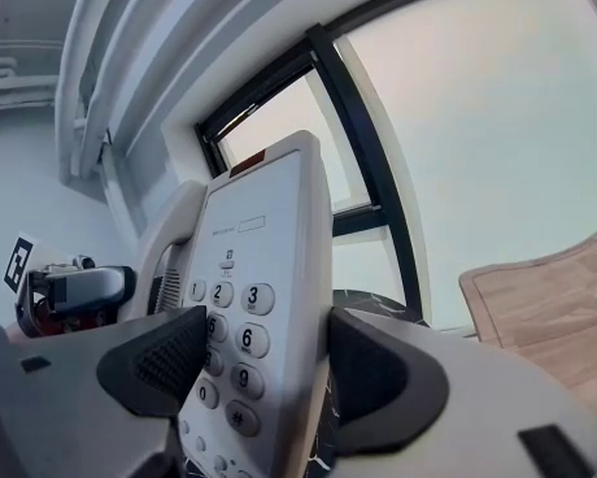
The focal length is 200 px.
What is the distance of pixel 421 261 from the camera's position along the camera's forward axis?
0.884m

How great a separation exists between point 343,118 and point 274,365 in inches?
36.05

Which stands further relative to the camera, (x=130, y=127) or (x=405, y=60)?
(x=130, y=127)

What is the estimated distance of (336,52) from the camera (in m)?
0.613

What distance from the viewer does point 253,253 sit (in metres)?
0.097

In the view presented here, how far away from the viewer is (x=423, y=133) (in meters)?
0.714

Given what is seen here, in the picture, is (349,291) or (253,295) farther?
(349,291)

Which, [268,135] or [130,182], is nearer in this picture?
[268,135]

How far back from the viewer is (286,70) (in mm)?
747

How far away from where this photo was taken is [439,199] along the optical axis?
0.790 meters

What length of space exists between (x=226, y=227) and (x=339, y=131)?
921mm

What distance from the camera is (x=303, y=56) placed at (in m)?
0.686

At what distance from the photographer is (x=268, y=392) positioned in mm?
72

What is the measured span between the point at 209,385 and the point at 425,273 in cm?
107.2

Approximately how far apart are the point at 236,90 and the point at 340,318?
4.058ft

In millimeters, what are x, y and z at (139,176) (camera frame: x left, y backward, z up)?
(1246, -1193, 478)

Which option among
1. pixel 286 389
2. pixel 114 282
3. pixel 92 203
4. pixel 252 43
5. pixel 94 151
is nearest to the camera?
pixel 286 389

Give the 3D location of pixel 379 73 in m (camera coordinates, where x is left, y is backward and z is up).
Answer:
(-0.386, -0.674, 0.710)

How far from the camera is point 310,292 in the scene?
0.266 ft

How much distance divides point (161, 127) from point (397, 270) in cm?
153.0

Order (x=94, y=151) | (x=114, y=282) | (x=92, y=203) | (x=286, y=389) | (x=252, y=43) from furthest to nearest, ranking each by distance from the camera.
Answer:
(x=92, y=203), (x=94, y=151), (x=252, y=43), (x=114, y=282), (x=286, y=389)

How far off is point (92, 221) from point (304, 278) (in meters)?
2.069

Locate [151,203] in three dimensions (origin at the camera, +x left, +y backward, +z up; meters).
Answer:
(1.105, -1.213, 0.251)
